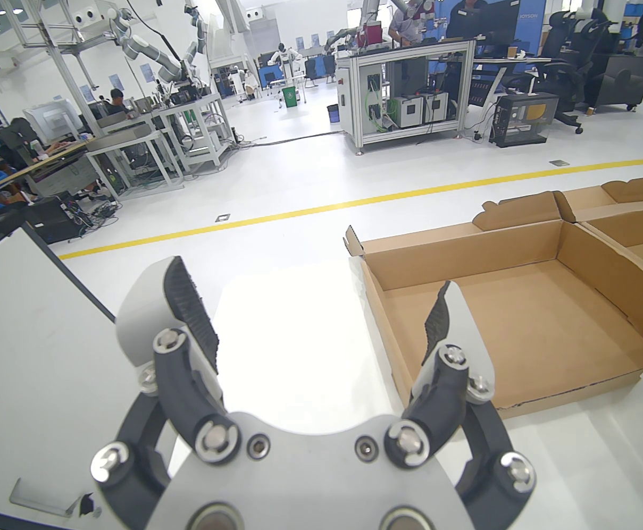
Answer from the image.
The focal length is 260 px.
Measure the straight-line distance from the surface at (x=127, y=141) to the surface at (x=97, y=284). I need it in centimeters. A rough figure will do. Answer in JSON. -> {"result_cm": 207}
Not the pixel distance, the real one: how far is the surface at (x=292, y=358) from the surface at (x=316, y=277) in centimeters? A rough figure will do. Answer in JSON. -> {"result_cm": 16}
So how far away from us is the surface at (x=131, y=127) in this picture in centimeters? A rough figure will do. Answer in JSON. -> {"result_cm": 308}
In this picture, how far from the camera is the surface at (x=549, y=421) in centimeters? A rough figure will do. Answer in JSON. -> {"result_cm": 24}
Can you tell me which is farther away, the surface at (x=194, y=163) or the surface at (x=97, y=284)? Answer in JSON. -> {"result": "surface at (x=194, y=163)"}
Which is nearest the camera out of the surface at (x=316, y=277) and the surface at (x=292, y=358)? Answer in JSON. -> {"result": "surface at (x=292, y=358)"}
